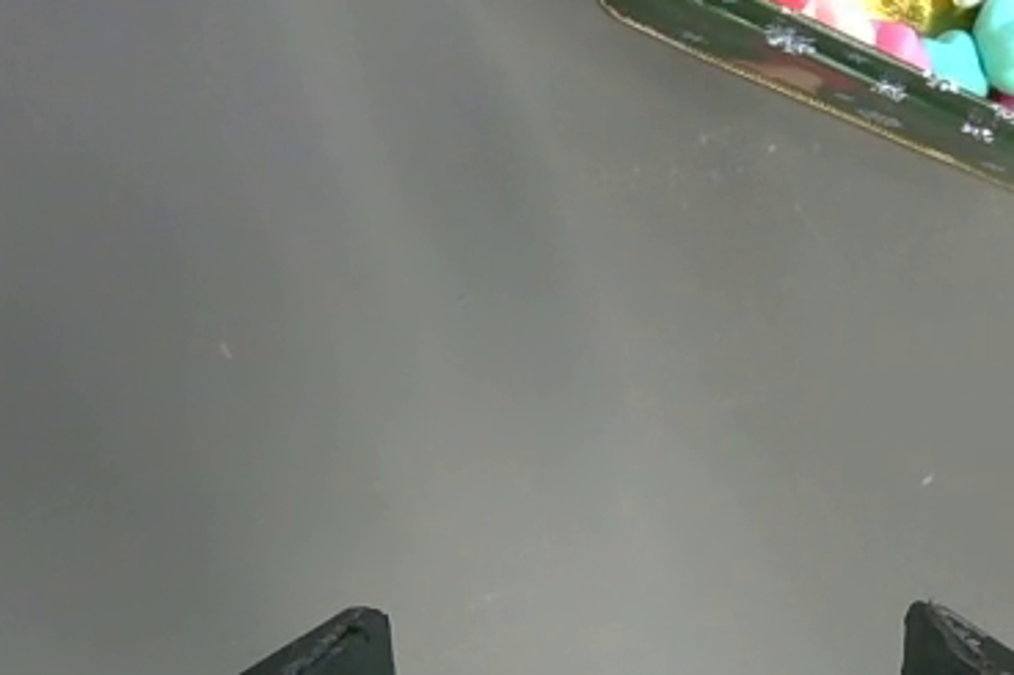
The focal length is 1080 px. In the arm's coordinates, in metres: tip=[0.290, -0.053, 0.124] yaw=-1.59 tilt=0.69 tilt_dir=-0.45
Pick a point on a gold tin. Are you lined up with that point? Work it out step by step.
Gold tin: pixel (896, 81)
Spot straight below the gripper: (495, 465)
Gap right in the image ≈ 0.072 m
Gap up in the image ≈ 0.080 m
Image right, in the arm's axes = (cos(yaw), sin(yaw)) = (cos(-1.59), sin(-1.59)) = (-0.019, -1.000)
Image up, in the arm's axes = (-sin(yaw), cos(yaw)) = (1.000, -0.019)
Move = gap right * image right + gap up * image up = 0.072 * (-0.019, -1.000) + 0.080 * (1.000, -0.019) = (0.079, -0.074) m
Goal = tip + move = (0.290, -0.053) + (0.079, -0.074) = (0.369, -0.127) m
Length of the move = sqrt(0.079^2 + (-0.074)^2) = 0.108 m
Lined up (within 0.02 m)? 0.108 >= 0.02, so no
